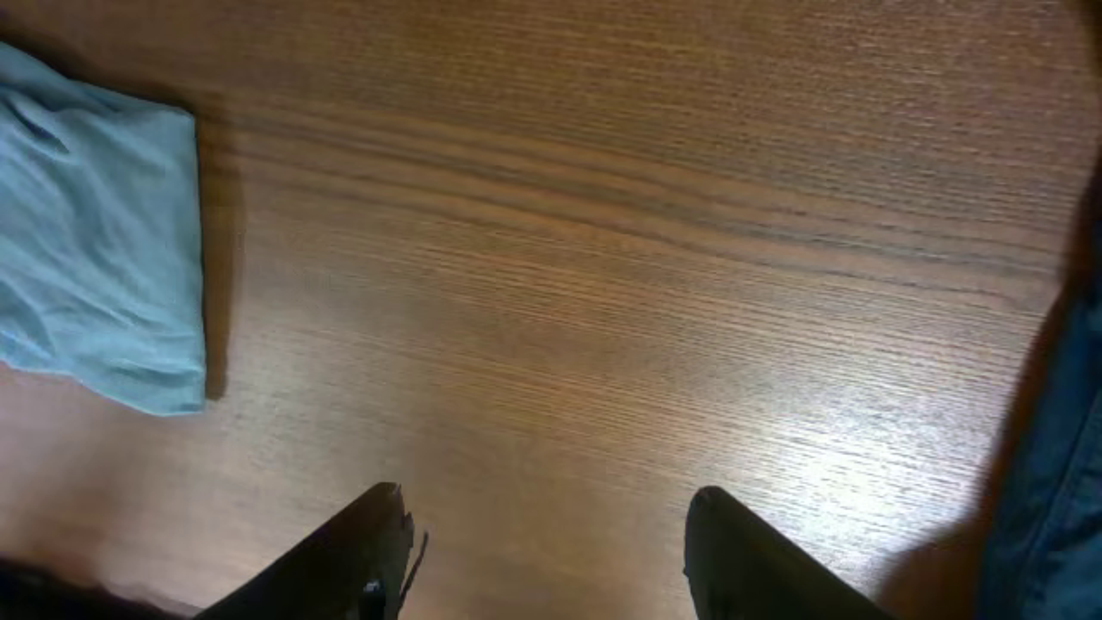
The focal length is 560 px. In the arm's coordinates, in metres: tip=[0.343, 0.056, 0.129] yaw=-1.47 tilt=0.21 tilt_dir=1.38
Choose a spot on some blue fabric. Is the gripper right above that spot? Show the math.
Blue fabric: pixel (100, 272)
Spot straight below the gripper: (619, 272)
Gap right in the image ≈ -0.226 m
Gap up in the image ≈ -0.007 m
Image right, in the arm's axes = (cos(yaw), sin(yaw)) = (cos(-1.47), sin(-1.47)) = (0.101, -0.995)
Image up, in the arm's axes = (-sin(yaw), cos(yaw)) = (0.995, 0.101)
Move = gap right * image right + gap up * image up = -0.226 * (0.101, -0.995) + (-0.007) * (0.995, 0.101) = (-0.030, 0.224) m
Goal = tip + move = (0.343, 0.056) + (-0.030, 0.224) = (0.313, 0.280) m
Distance to move = sqrt((-0.030)^2 + 0.224^2) = 0.226 m
Lined up (within 0.02 m)? 0.226 >= 0.02, so no
